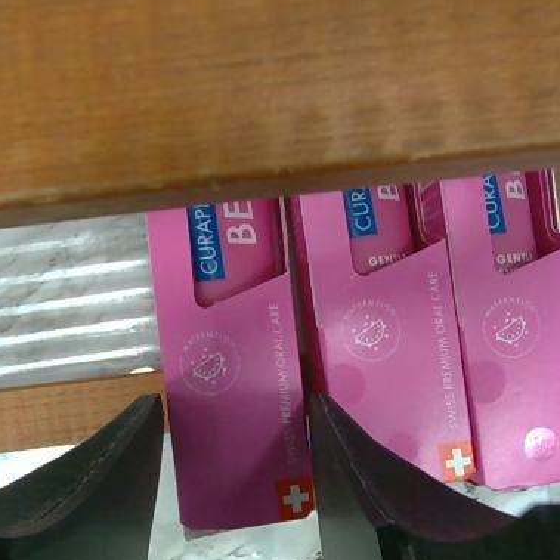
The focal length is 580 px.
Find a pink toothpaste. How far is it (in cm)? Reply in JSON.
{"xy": [377, 212], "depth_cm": 15.3}
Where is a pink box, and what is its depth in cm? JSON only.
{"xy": [229, 352], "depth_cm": 14.7}
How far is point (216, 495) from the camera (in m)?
0.147
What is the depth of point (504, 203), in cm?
15.4
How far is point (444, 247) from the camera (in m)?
0.151
